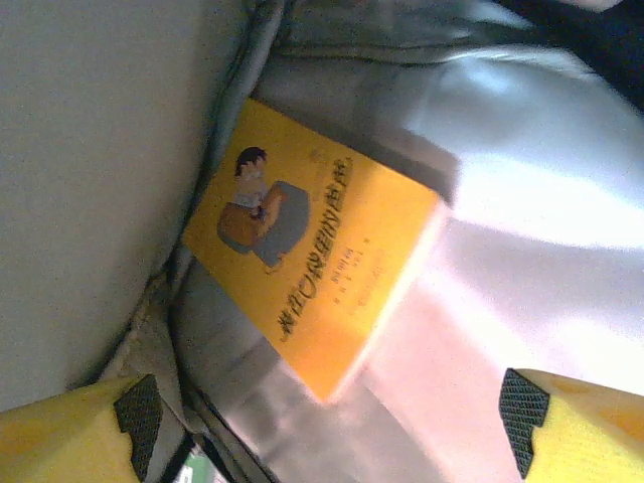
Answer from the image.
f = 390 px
What's the distance from my viewpoint to the spot at column 614, row 293 in inches? Roughly is fine. Format: JSON
Answer:
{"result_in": 6}
I'd like the distance from the camera to the spot at column 199, row 361. (Unit: inches) Roughly is fine. Format: JSON
Answer:
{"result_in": 11}
The spot at column 609, row 414 and the spot at column 503, row 180: which is further from the camera? Format: JSON
Answer:
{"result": "spot at column 503, row 180"}
How far away from the viewer does the spot at column 105, row 384 sit in inches? Roughly is fine. Format: JSON
Answer:
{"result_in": 3}
